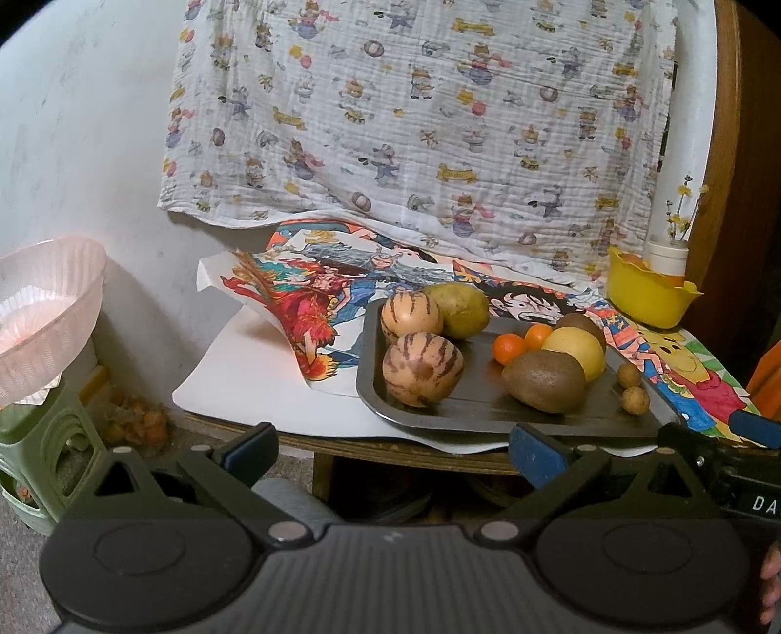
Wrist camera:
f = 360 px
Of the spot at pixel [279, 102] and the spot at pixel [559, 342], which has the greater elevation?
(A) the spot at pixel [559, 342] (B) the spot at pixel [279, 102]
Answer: B
